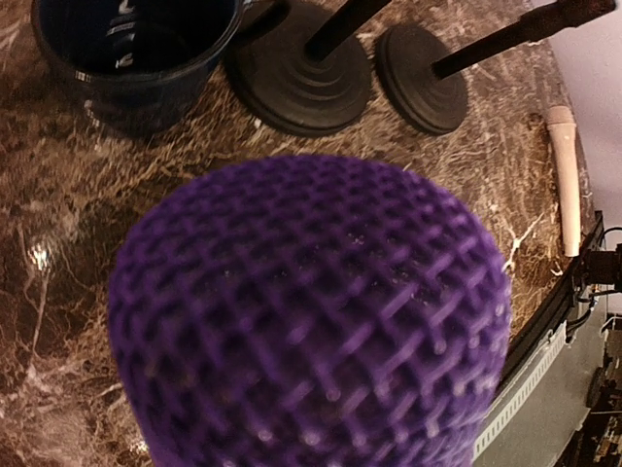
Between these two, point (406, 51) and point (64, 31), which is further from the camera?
point (406, 51)

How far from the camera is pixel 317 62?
204 mm

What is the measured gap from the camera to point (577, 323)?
17.96 inches

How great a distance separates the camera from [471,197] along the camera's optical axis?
30.2cm

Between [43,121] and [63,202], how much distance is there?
52 millimetres

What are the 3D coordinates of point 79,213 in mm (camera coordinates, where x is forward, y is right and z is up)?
(158, -125, 12)

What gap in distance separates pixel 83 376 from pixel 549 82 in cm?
73.5

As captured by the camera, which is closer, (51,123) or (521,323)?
(51,123)

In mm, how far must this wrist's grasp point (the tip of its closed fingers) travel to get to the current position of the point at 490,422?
371

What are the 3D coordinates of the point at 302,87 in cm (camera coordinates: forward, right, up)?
(20.0, 0.0, 9.5)

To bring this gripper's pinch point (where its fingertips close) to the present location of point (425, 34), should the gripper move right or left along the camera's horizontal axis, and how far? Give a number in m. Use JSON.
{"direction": "right", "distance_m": 0.115}

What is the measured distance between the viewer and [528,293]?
1.180 ft

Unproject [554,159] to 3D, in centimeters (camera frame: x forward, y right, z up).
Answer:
(41.1, 39.4, 11.9)

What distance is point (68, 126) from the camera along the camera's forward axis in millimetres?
154

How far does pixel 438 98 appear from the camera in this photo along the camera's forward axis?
0.261 meters

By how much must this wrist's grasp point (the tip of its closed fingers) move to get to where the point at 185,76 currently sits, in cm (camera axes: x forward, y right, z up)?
(1.6, -4.6, 11.2)

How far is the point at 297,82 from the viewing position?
0.652 ft

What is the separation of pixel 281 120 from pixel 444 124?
15.7cm

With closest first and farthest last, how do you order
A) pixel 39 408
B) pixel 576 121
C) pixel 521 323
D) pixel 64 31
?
pixel 64 31 < pixel 39 408 < pixel 521 323 < pixel 576 121

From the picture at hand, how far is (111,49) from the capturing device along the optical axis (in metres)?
0.151

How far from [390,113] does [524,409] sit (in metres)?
0.449

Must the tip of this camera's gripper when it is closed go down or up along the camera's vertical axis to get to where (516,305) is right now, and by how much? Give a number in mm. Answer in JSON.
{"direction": "down", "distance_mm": 33}

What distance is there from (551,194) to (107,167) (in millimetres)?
540

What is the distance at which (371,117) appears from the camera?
0.812 feet

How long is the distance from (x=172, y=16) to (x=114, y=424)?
242mm

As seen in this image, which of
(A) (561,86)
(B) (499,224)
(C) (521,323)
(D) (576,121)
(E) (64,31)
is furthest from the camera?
(D) (576,121)

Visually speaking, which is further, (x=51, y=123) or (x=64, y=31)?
(x=51, y=123)
